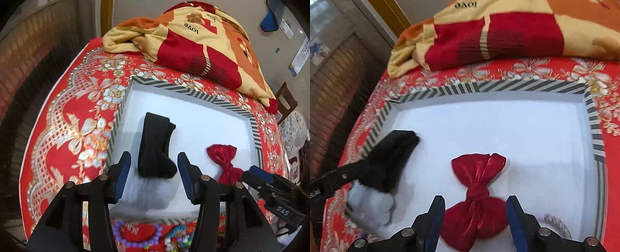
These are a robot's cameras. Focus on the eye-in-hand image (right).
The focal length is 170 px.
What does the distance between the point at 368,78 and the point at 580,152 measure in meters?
0.671

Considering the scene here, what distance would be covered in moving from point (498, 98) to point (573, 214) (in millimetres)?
174

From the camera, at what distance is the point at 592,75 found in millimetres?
205

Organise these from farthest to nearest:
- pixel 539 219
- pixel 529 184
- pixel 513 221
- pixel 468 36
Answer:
pixel 468 36 > pixel 529 184 > pixel 539 219 > pixel 513 221

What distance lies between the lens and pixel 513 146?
186 millimetres

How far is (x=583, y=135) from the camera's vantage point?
158mm

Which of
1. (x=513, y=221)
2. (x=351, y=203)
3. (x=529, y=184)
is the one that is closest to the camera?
(x=513, y=221)

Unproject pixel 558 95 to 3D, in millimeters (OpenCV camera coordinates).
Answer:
(120, -45, 191)

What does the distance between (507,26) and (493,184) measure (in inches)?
10.56

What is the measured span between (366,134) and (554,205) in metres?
0.381

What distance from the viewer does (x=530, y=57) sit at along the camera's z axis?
27.1 cm

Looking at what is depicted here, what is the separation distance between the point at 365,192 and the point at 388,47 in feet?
2.097

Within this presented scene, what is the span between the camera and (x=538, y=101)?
0.682 feet

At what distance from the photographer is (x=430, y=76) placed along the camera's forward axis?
34.8cm

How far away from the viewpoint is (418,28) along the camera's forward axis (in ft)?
1.219

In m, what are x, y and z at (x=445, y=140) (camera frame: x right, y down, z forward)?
(-0.027, 0.020, 0.228)

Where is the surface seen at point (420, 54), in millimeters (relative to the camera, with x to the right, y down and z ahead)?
(-101, -167, 346)

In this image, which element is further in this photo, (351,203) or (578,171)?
(351,203)

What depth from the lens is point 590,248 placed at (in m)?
0.046

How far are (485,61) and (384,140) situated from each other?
0.226 m

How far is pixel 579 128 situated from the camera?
0.546ft

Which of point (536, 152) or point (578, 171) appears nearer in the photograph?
point (578, 171)
